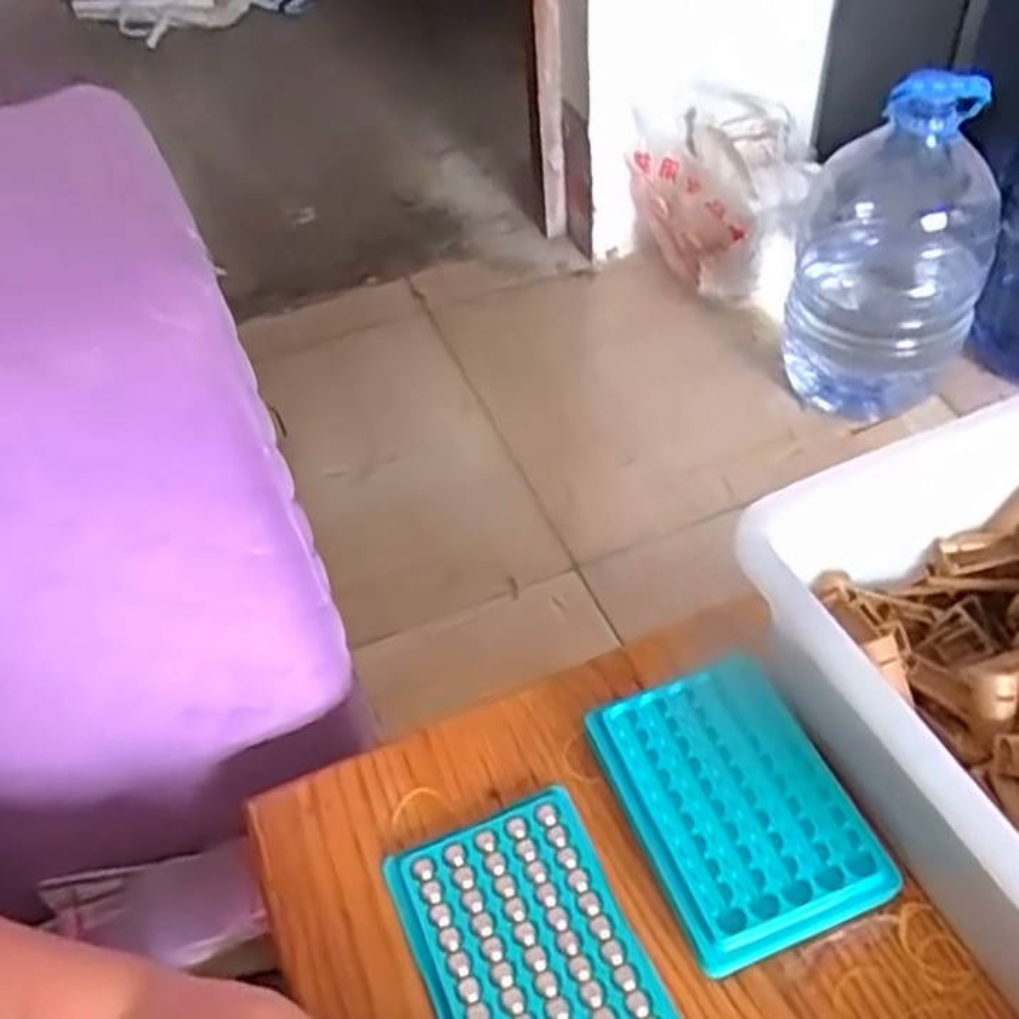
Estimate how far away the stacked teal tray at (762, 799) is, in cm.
45.8
